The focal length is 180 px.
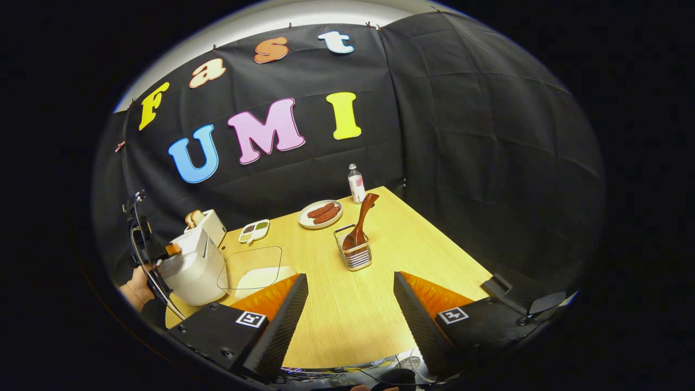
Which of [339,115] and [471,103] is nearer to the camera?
[471,103]

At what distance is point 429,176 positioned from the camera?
93.1 cm

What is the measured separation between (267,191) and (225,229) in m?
0.362

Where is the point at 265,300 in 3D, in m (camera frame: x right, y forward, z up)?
(-0.056, 0.090, -0.078)

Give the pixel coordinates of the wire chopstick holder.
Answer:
(355, 252)

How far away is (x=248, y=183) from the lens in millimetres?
829

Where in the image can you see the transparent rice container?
(252, 269)

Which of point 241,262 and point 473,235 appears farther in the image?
point 473,235

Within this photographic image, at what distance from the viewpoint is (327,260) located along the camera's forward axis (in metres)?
0.510

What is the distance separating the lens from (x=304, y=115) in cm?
78.6

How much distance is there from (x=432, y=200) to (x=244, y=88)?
4.263ft

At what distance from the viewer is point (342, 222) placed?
685mm

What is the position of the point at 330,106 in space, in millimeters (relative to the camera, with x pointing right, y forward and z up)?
(-96, 806, 568)

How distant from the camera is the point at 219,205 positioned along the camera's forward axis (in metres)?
0.798

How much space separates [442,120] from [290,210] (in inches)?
39.59

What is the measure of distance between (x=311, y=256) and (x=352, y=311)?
26.3cm

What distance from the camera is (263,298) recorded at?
91mm

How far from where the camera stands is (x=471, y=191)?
0.707m

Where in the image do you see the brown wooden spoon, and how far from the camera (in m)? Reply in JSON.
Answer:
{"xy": [361, 220], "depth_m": 0.449}

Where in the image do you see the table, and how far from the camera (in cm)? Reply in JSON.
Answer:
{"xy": [347, 320], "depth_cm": 30.3}

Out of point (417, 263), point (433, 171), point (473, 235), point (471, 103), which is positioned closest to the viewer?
point (417, 263)
